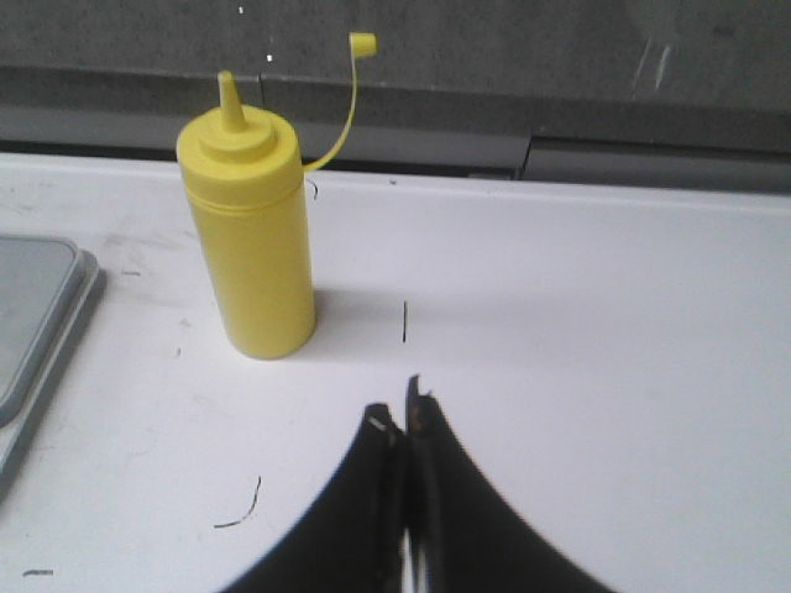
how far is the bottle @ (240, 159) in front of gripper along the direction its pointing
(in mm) approx. 198 mm
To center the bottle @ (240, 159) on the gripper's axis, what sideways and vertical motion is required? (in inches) left 3.1 in and up 0.9 in
